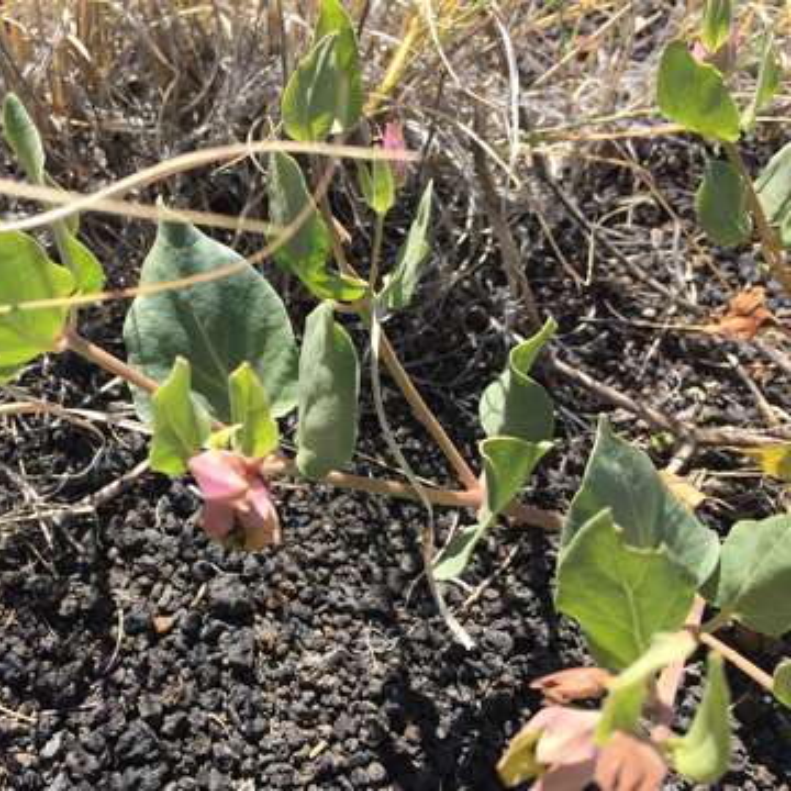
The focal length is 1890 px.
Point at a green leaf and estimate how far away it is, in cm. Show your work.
Position in the image: (209, 324)
Edges: (148, 255), (291, 407)
Apparent span = √((291 − 148)² + (407 − 255)²) = 209 px
Physical span ≈ 4.2 cm
Depth = focal length × physical span ÷ apparent span = 1890 × 4.2 ÷ 209 = 38.0 cm
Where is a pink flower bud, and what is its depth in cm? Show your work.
Position in the image: (236, 499)
Edges: (207, 451), (262, 548)
Apparent span = √((262 − 207)² + (548 − 451)²) = 112 px
Physical span ≈ 2.0 cm
Depth = focal length × physical span ÷ apparent span = 1890 × 2.0 ÷ 112 = 33.8 cm
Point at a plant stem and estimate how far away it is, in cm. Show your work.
Position in the image: (288, 464)
Edges: (60, 350), (548, 526)
Apparent span = √((548 − 60)² + (526 − 350)²) = 519 px
Physical span ≈ 10.1 cm
Depth = focal length × physical span ÷ apparent span = 1890 × 10.1 ÷ 519 = 36.8 cm
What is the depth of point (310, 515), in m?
0.45
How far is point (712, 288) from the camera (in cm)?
49.3
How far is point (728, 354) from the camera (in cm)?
47.7
